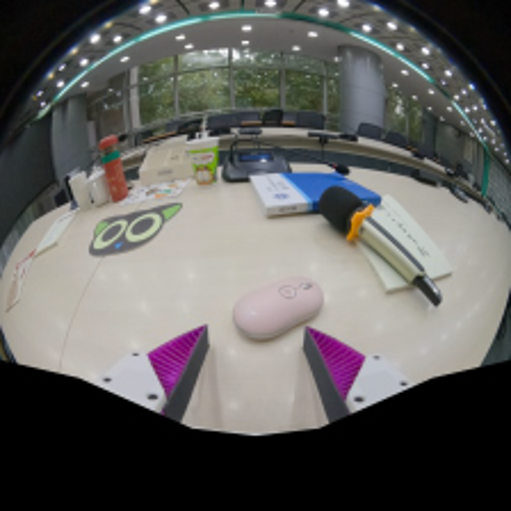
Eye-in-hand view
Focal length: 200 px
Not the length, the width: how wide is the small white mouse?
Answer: Roughly 48 mm
